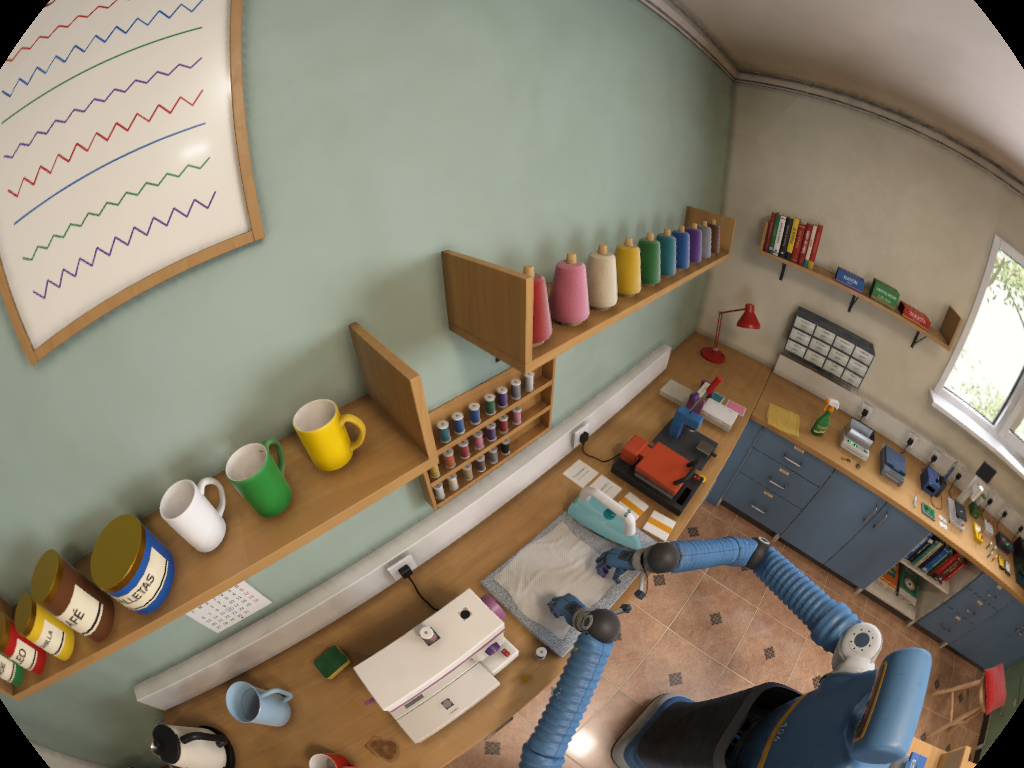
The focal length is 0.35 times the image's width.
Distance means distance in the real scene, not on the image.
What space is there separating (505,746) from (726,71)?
11.054ft

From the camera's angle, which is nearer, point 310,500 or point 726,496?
point 310,500

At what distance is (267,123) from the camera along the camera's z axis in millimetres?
344

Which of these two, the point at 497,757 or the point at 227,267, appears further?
the point at 497,757

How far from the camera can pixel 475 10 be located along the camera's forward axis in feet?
1.402

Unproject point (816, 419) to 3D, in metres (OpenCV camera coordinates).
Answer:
(1.676, 0.195, 1.494)

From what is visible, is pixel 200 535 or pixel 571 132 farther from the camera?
pixel 571 132

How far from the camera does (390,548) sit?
36.94 inches

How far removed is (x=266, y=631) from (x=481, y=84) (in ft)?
4.661

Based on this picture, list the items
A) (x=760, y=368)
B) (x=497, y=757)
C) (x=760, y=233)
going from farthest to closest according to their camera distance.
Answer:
(x=760, y=368) > (x=760, y=233) > (x=497, y=757)

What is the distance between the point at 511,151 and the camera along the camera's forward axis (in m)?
0.670

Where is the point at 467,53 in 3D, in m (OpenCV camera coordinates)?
(-0.084, -0.625, 0.480)

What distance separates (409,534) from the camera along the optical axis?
3.215 feet

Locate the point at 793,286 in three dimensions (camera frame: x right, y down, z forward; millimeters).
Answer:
(1612, -558, 1584)

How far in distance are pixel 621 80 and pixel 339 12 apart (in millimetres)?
807

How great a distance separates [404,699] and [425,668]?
0.295 feet

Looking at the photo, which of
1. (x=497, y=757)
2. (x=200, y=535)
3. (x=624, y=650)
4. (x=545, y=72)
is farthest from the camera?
(x=624, y=650)

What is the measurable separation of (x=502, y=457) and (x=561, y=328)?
52.6 centimetres

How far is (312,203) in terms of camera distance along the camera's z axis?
462 millimetres

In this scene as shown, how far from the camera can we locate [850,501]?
123.3 centimetres

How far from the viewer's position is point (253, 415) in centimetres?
53.8

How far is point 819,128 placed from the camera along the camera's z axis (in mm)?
1037

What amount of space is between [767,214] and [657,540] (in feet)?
5.929
